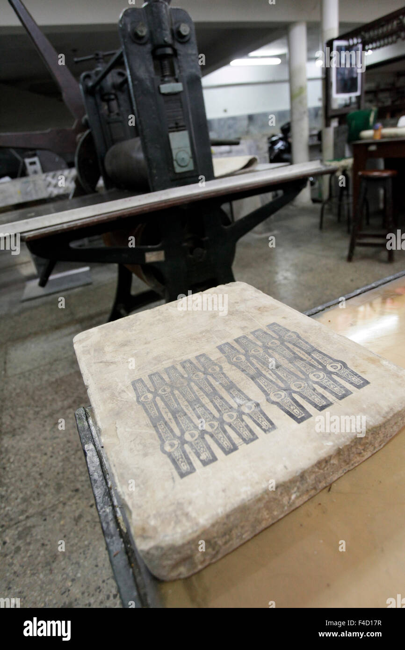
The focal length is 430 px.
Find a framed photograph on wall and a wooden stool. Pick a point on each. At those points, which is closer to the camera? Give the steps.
Framed photograph on wall: pixel (346, 69), depth ~ 459.2 cm
Wooden stool: pixel (388, 211), depth ~ 309.7 cm
Compare the depths: 309.7 < 459.2
Closer to the camera: wooden stool
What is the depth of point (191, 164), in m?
1.962
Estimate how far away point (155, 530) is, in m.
1.023
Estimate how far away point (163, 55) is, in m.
1.806
